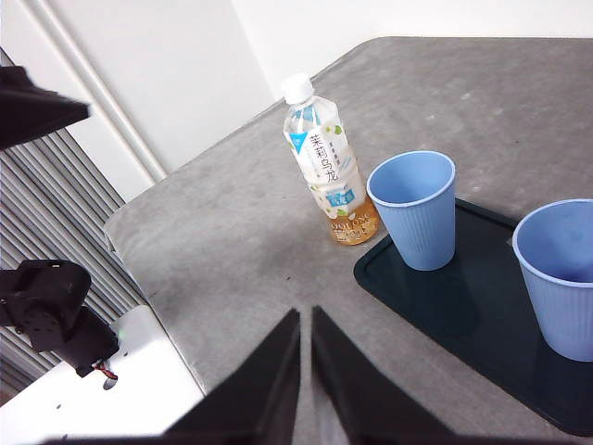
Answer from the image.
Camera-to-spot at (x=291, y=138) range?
41.6 centimeters
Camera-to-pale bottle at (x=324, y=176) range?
43.7 centimeters
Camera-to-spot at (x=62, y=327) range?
45.7 centimeters
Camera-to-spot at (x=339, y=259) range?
50.7 centimeters
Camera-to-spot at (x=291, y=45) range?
122.3 centimeters
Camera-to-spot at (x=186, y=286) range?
57.6 centimeters
